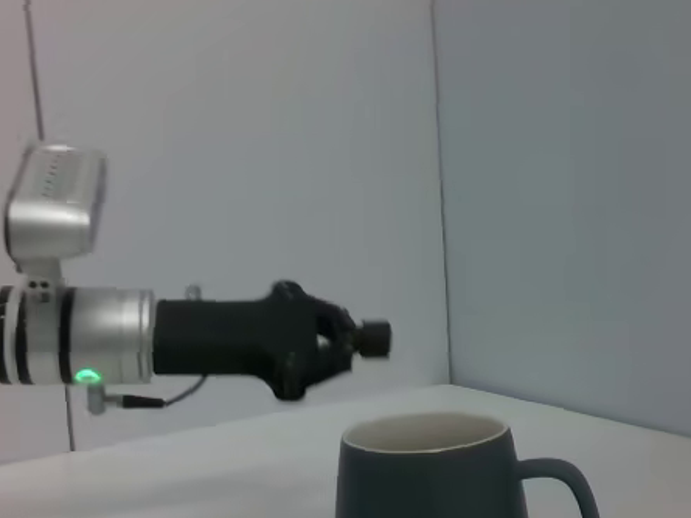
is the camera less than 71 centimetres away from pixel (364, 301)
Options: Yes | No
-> No
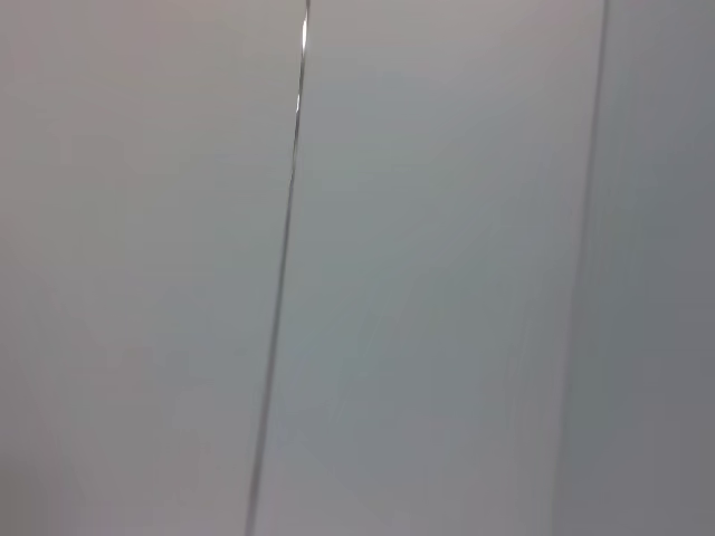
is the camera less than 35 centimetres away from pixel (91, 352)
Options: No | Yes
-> No
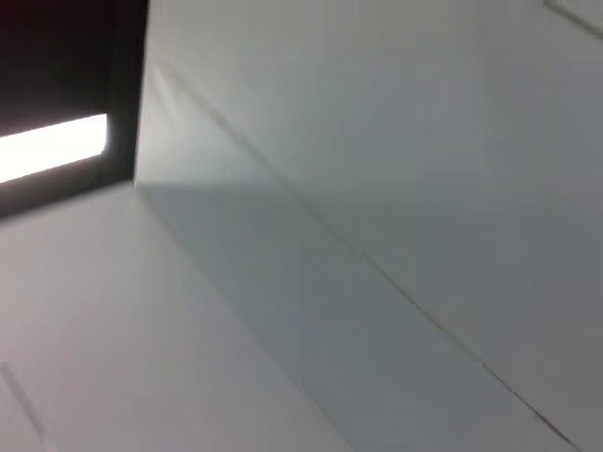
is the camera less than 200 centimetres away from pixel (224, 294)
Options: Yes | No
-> Yes
